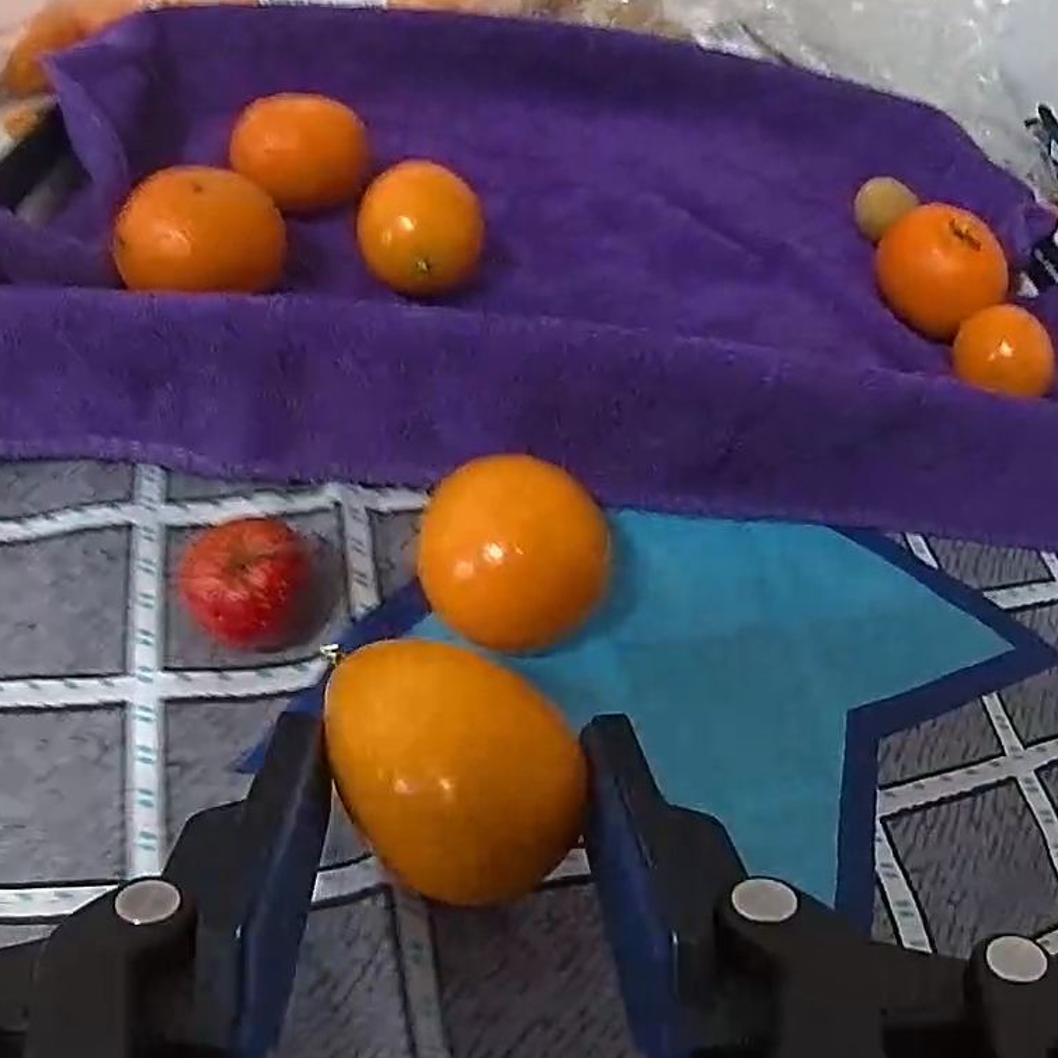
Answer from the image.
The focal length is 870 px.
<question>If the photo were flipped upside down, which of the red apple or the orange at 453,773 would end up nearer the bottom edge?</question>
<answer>the red apple</answer>
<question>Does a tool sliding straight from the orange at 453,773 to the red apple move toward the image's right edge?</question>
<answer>no</answer>
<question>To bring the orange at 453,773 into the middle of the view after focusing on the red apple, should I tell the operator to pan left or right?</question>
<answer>right</answer>
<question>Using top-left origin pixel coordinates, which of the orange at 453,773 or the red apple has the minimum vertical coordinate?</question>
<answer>the red apple</answer>
